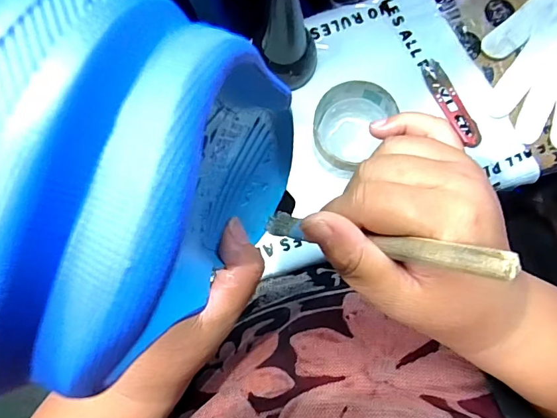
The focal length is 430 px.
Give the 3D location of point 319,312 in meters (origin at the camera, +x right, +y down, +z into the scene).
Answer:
(0.030, 0.075, 0.307)

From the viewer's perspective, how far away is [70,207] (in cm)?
4.6

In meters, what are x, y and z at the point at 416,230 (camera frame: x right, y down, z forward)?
(0.058, 0.009, 0.177)

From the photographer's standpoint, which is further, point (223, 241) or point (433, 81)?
point (433, 81)

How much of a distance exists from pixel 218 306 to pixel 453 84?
14.84 inches

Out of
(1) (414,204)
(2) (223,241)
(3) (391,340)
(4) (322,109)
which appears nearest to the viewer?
(1) (414,204)

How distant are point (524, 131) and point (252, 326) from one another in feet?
1.158

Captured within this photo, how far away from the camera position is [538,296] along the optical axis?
0.211m

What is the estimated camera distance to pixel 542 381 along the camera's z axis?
0.669 feet

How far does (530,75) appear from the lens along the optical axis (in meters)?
0.456

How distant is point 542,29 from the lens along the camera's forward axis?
1.516 feet

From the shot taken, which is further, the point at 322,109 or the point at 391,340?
the point at 322,109

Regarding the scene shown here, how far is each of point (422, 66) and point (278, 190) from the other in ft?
0.952

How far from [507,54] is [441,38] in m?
0.072

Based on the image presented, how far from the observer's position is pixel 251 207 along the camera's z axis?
0.826ft

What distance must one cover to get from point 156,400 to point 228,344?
9.5 cm

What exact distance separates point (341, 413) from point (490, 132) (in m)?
0.347

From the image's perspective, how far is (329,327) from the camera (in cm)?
28.7

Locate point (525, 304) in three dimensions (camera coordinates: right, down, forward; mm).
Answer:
(121, 47, 202)

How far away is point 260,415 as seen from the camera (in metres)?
0.247

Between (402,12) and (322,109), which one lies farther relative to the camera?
(402,12)

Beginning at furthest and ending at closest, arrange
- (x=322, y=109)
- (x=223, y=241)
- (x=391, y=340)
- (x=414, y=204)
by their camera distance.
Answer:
(x=322, y=109), (x=391, y=340), (x=223, y=241), (x=414, y=204)

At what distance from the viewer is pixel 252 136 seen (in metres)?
0.194
